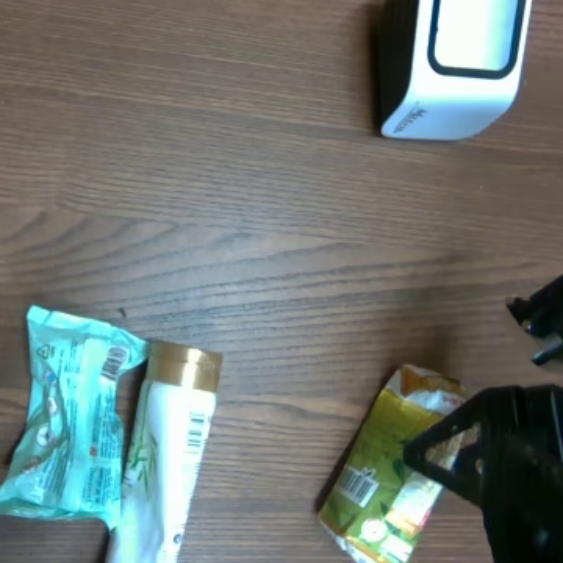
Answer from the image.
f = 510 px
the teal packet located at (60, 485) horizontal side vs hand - Left
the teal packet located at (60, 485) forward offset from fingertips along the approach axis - 14.7 cm
